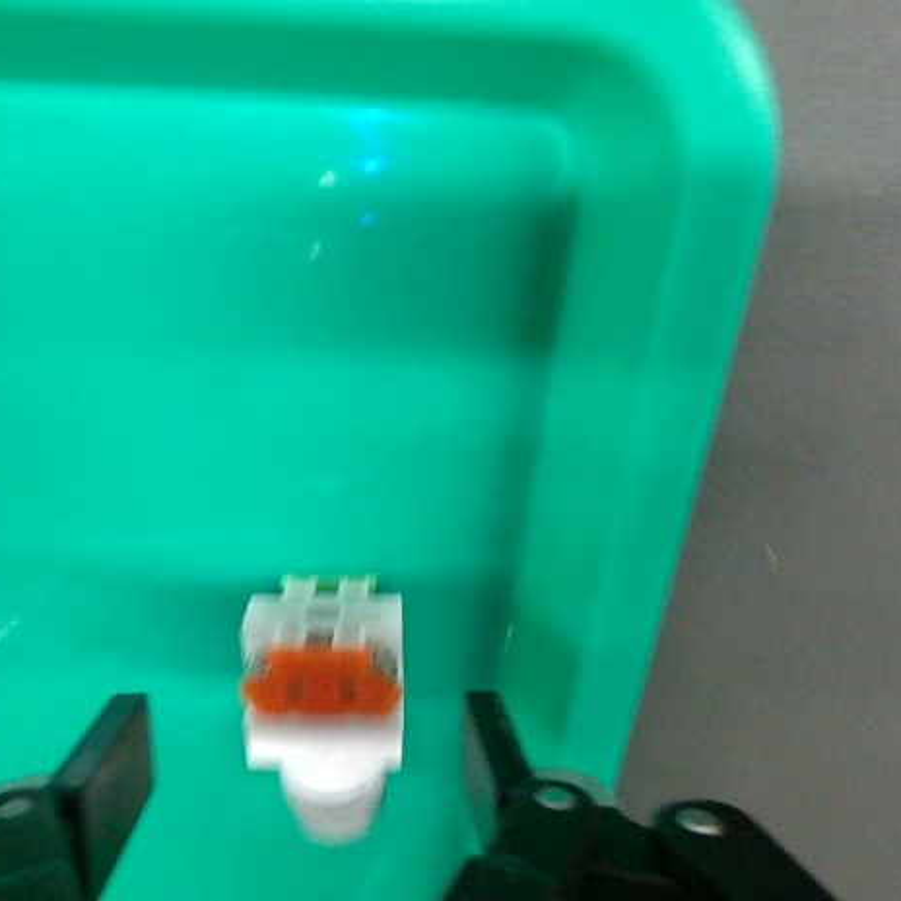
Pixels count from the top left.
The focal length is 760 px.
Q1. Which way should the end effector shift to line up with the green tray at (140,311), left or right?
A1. left

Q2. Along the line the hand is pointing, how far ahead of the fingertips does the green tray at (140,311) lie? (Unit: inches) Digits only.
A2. 0.2

